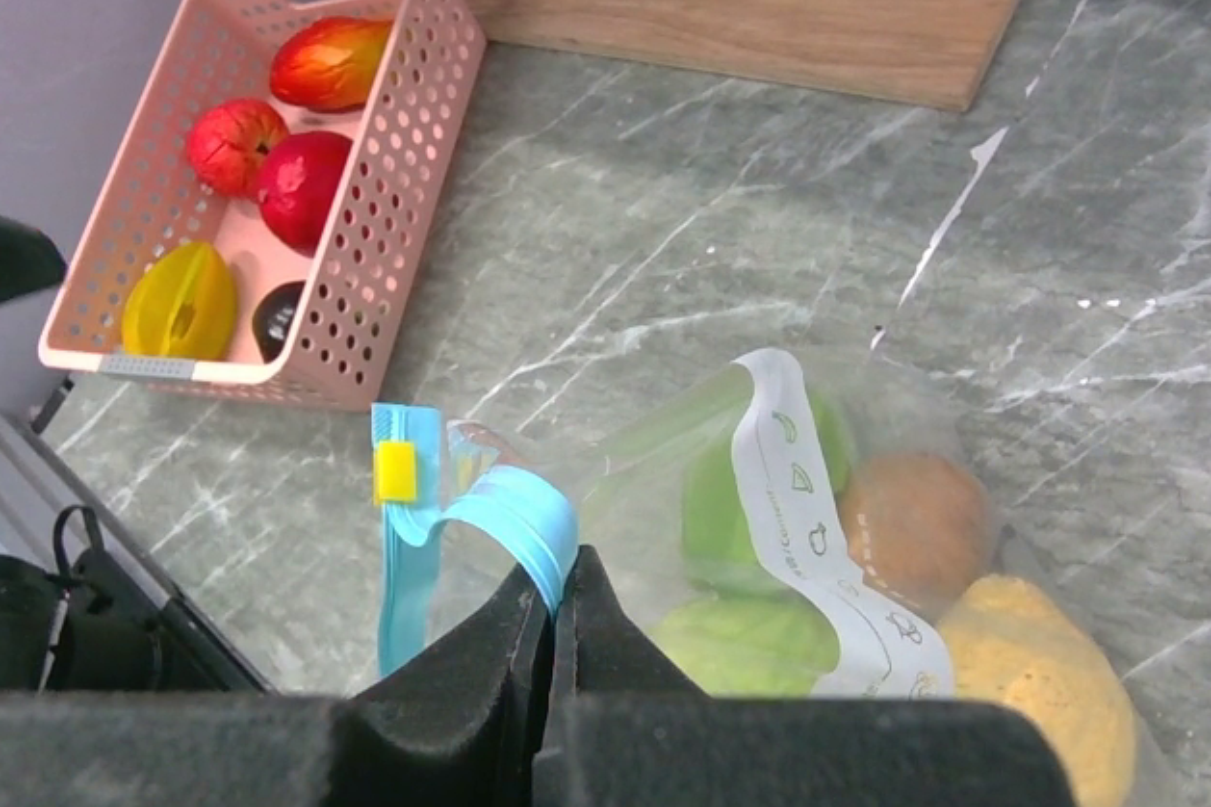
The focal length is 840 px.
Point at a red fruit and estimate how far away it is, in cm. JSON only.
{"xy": [299, 180], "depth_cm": 47.8}
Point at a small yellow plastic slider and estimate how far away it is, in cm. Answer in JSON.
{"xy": [395, 453], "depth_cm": 19.4}
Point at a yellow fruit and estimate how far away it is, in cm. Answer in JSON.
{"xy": [1030, 665], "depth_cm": 26.7}
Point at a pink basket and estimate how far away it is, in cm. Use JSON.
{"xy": [156, 212], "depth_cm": 55.6}
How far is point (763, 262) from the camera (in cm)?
41.8
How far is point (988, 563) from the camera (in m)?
0.313
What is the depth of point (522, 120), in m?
0.517
